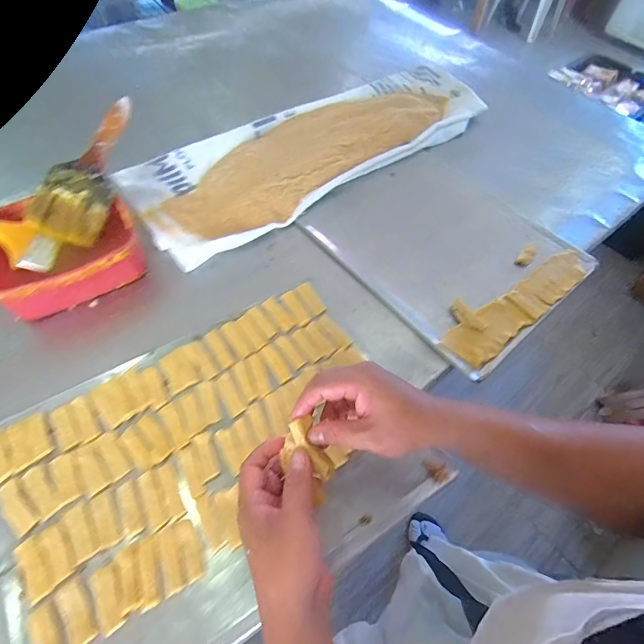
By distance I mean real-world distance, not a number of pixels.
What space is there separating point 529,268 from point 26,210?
76.1 cm

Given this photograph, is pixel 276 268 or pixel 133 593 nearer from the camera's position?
pixel 133 593

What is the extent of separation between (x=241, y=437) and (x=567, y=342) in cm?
170.0

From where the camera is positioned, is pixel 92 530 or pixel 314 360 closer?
pixel 92 530

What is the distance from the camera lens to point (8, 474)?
0.403m

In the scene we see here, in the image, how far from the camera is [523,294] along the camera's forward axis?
57.6 cm

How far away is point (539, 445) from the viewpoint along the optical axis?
0.325 metres

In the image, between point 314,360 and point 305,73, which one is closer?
point 314,360

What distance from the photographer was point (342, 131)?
0.771 metres

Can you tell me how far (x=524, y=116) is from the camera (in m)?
0.909

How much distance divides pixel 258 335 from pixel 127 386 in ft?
0.564

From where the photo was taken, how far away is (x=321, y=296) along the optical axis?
1.818 ft

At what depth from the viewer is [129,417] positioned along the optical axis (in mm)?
447

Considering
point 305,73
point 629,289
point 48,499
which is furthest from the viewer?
point 629,289

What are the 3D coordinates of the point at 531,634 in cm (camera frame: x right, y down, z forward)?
(13.8, 20.5, 24.9)

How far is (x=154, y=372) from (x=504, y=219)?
0.624m

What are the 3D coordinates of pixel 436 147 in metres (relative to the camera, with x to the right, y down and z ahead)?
(0.239, -0.364, 0.788)

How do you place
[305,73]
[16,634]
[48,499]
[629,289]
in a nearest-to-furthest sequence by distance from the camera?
1. [16,634]
2. [48,499]
3. [305,73]
4. [629,289]

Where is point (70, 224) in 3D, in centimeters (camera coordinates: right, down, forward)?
(-36.0, -13.9, 54.1)

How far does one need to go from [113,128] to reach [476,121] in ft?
2.435

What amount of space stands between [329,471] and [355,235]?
16.67 inches

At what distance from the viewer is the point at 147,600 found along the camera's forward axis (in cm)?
35.7

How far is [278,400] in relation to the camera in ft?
1.547
